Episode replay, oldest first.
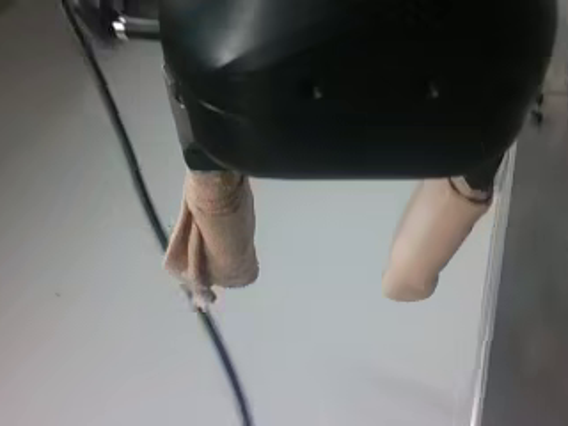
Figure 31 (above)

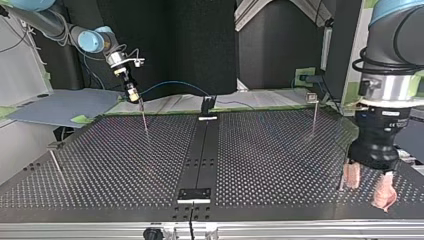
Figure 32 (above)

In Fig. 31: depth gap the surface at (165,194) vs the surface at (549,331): 0.137 m
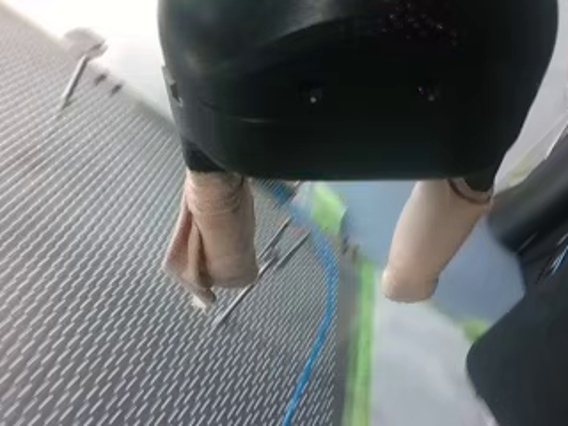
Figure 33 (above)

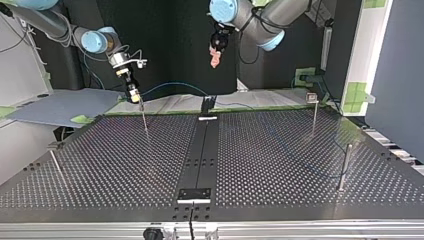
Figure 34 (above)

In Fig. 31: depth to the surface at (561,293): 0.340 m
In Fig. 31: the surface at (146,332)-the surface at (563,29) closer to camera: the surface at (146,332)
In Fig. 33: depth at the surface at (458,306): 1.162 m
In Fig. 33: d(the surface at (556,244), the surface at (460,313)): 0.440 m
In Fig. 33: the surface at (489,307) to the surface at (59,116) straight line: 0.975 m
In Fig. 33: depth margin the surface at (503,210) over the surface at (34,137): 0.797 m
